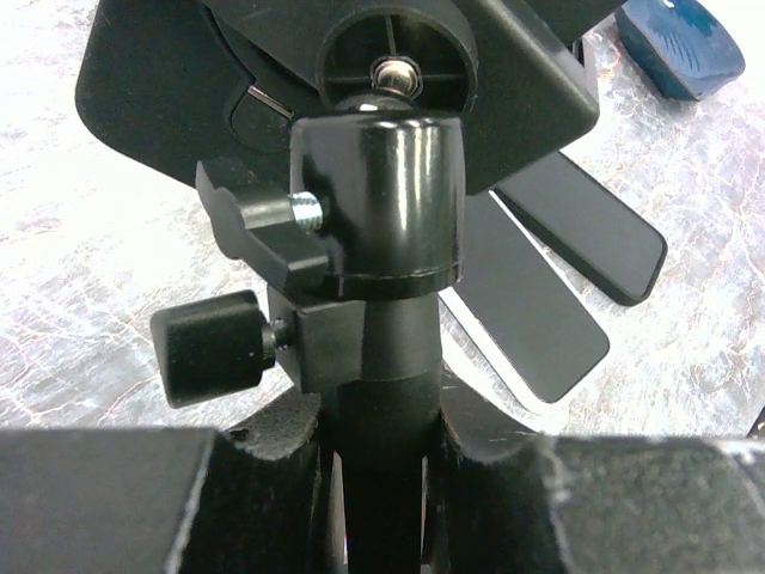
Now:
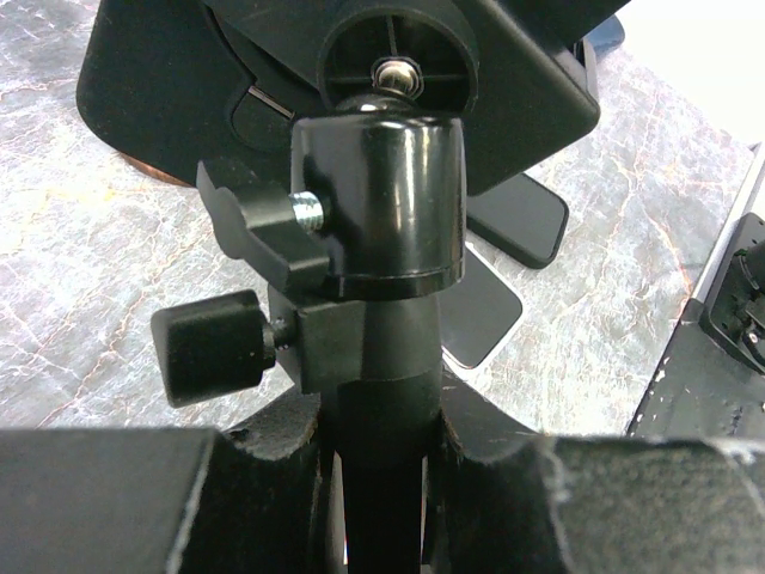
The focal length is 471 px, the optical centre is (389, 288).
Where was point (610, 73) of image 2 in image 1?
[721, 105]
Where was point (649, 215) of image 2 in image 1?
[753, 263]
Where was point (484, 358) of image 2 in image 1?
[564, 394]
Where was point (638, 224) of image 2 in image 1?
[740, 271]
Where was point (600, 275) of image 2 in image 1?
[694, 321]
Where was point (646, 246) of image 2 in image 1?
[746, 297]
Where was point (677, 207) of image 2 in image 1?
out of view
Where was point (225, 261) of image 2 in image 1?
hidden
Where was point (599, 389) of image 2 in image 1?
hidden
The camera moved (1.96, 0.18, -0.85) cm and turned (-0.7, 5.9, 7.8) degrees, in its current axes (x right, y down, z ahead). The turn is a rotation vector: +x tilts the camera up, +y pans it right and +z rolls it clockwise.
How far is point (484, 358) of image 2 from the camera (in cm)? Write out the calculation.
In image 1: (564, 394)
Lens distortion: small
Without the rotation = (564, 394) rotated by (0.7, -5.9, -7.8) degrees = (522, 364)
Disparity in x = 522 - 484 = 38 px
Pixels from centre = 522 - 389 = 133 px
Depth = (focal length × move right - pixels from centre × move ahead) / disparity = (471 × 1.96 - 133 × (-0.85)) / 38 = (923.16 - (-113.05)) / 38 = 1036.21 / 38 = 27.3 cm
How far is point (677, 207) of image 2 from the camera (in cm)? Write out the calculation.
In image 1: out of view, so can't triangulate
Estimated depth ≈ 43.9 cm
